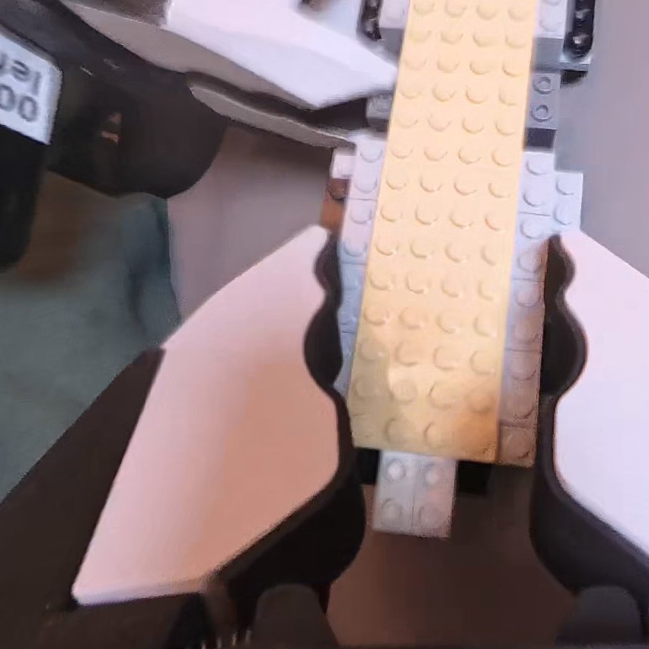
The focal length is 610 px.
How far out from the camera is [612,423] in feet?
0.25

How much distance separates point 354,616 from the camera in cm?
21.1

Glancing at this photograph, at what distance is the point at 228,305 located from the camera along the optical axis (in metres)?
0.11

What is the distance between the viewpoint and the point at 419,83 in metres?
0.14

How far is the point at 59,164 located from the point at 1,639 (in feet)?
1.26

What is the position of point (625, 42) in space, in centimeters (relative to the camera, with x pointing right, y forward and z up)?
(8.1, 14.7, 7.7)

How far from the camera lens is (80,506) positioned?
0.257 ft

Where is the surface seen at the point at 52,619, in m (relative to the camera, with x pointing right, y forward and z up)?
(-0.024, 0.068, -0.028)

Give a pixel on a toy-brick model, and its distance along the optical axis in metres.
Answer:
[449,172], 0.136 metres

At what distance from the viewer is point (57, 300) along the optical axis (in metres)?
0.33

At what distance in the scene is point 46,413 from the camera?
0.30 m

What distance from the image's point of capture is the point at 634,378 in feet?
0.26
